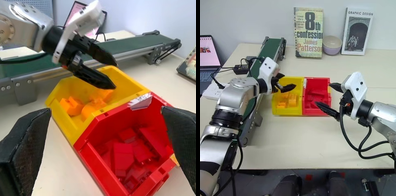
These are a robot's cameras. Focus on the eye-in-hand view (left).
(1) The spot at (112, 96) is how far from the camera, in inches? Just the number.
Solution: 15.7
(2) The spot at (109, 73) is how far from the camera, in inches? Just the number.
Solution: 15.3
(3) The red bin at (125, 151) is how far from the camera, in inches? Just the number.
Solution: 10.9
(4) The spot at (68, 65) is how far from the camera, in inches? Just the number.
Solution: 11.2
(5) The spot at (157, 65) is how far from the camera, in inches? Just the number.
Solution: 24.1
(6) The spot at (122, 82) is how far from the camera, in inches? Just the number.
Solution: 14.4
